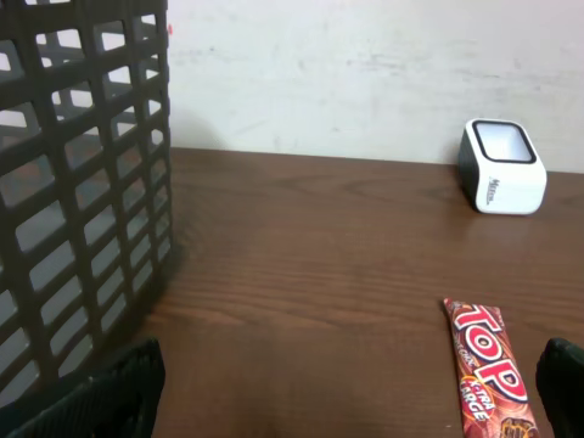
The distance from the fingertips to the candy bar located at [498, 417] is 0.205 metres.
